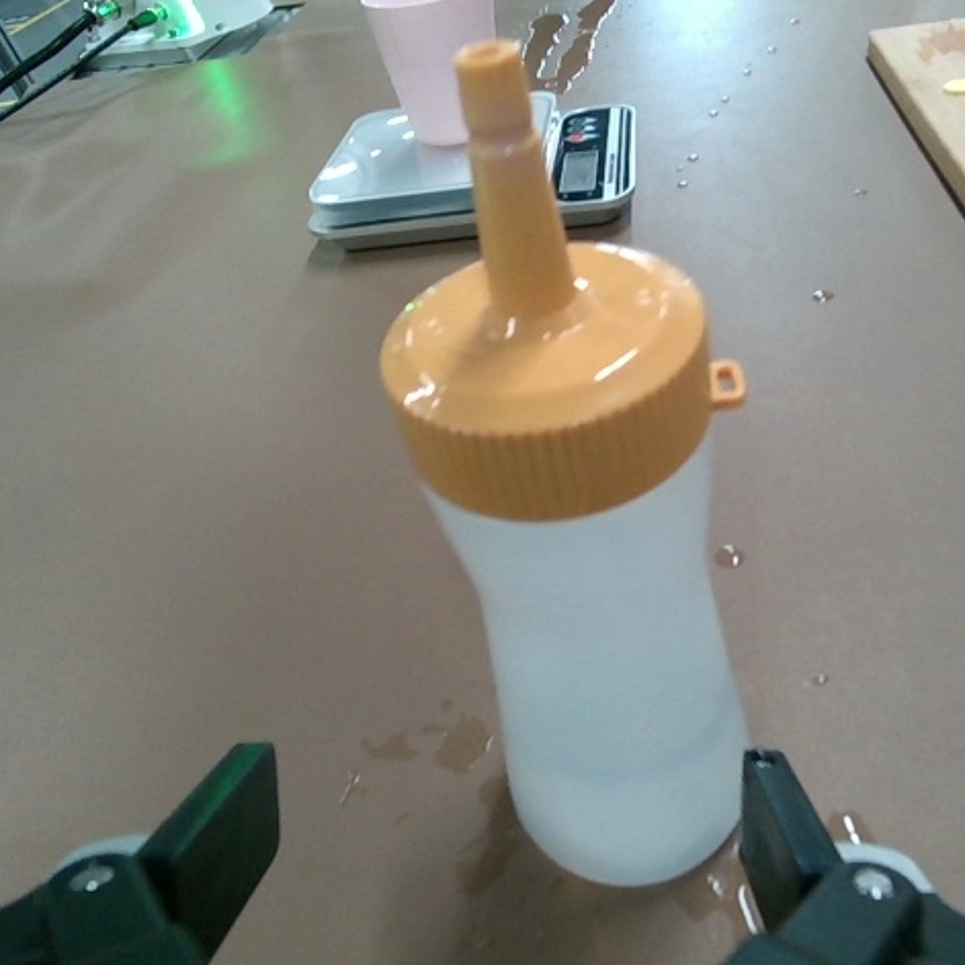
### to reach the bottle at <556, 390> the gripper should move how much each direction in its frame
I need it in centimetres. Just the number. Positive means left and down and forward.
[-0.9, -7.7, -4.8]

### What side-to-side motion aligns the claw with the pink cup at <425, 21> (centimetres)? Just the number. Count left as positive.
6.6

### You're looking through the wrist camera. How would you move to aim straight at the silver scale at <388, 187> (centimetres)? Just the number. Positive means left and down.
[9.3, -19.5]

